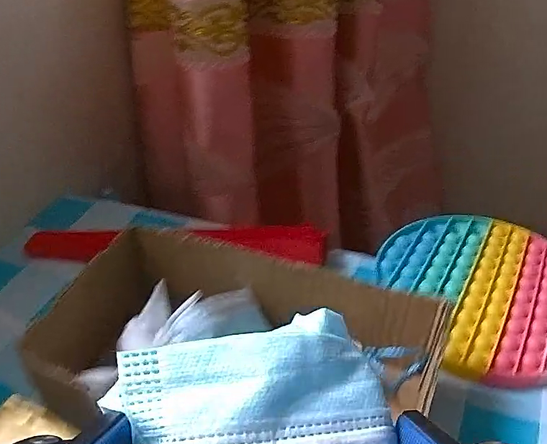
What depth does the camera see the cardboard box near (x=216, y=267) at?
Close to 0.365 m.
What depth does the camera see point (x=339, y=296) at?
Close to 0.337 m.
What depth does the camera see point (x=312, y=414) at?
Close to 0.119 m.
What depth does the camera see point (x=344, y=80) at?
Close to 0.704 m.
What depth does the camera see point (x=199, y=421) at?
Close to 0.115 m.
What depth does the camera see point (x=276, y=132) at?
Close to 0.615 m.
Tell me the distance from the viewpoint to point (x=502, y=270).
Around 0.429 m.
